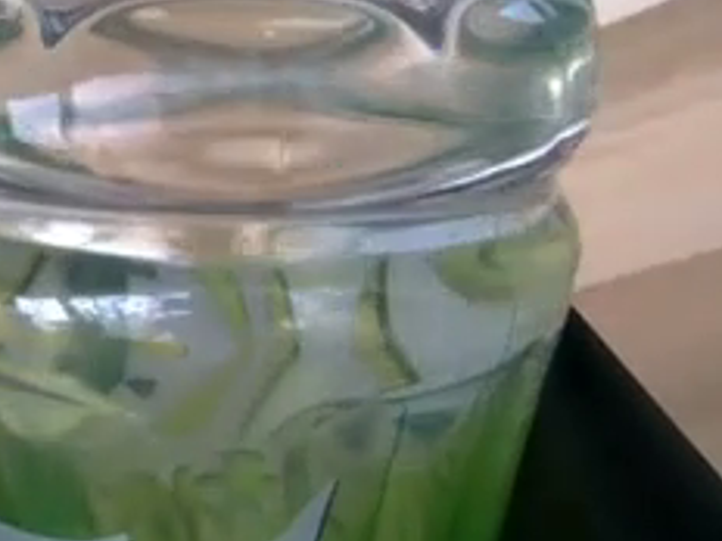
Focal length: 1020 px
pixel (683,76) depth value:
52 cm.
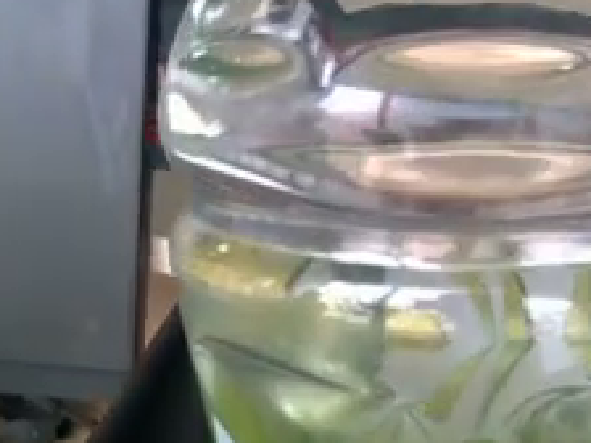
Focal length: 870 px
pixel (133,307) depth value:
44 cm.
